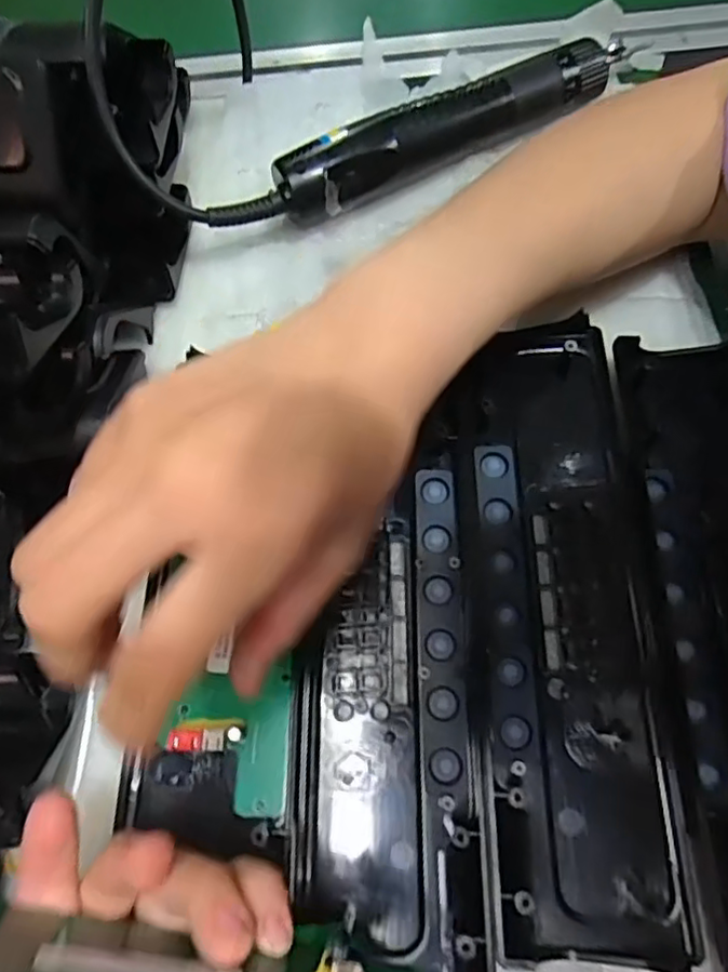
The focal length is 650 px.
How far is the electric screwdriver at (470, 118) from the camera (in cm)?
35.7
